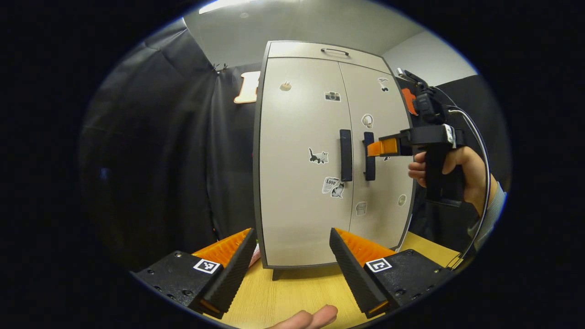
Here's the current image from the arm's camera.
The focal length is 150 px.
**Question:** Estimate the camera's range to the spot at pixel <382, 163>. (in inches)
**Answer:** 14.3 in

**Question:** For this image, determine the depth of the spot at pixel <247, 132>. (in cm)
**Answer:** 77.7 cm

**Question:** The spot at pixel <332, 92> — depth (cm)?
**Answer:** 36.4 cm

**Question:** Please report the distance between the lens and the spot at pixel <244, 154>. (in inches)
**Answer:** 30.7 in

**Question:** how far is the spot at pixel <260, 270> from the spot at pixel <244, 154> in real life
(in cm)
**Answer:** 66.7 cm

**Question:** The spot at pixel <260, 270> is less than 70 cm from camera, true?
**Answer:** Yes

